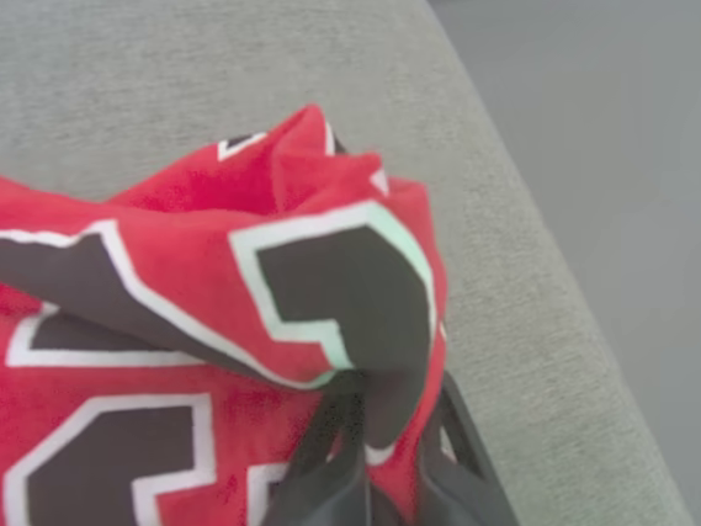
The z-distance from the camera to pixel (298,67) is 24 cm.
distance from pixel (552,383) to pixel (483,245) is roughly 5 cm
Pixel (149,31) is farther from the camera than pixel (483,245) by 3 cm.
